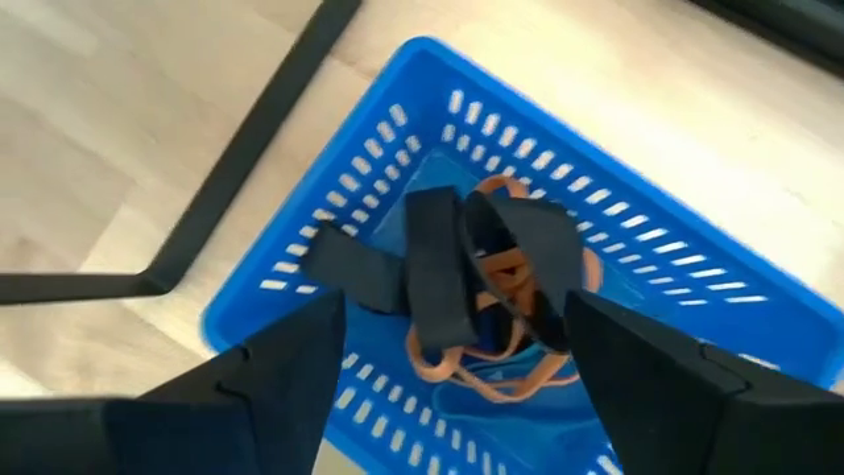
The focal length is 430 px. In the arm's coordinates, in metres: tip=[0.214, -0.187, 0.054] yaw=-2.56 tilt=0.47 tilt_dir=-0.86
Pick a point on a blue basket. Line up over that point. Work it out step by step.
Blue basket: pixel (306, 194)
Where the gripper would land: (458, 303)
Offset right in the image: about -0.046 m
Offset up in the image: about 0.032 m
Image right, in the arm's axes = (cos(yaw), sin(yaw)) = (cos(-2.56), sin(-2.56)) = (-0.836, -0.549)
Image up, in the arm's axes = (-sin(yaw), cos(yaw)) = (0.549, -0.836)
Move = offset right * image right + offset up * image up = -0.046 * (-0.836, -0.549) + 0.032 * (0.549, -0.836) = (0.056, -0.001) m
Goal = tip + move = (0.214, -0.187) + (0.056, -0.001) = (0.270, -0.188) m
Length of the move = sqrt(0.056^2 + (-0.001)^2) = 0.056 m
Lined up to begin with (within 0.02 m)? 0.056 >= 0.02, so no
